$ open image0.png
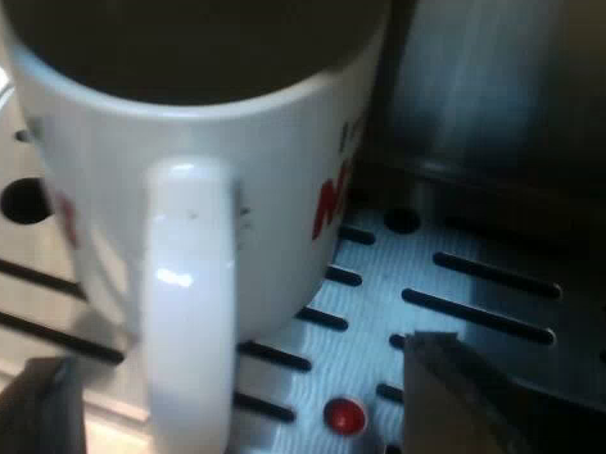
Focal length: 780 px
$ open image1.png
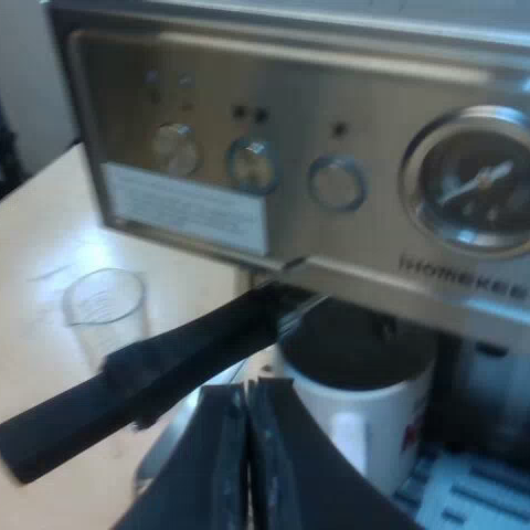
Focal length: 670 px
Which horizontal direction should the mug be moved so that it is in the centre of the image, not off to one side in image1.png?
left
